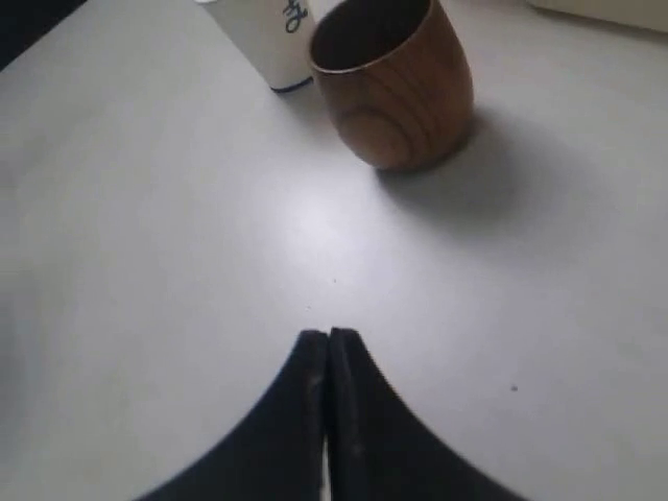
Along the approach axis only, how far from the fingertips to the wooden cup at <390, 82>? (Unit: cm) 13.4
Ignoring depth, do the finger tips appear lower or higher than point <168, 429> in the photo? higher
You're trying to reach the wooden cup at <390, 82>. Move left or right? right
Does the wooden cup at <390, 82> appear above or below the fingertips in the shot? above
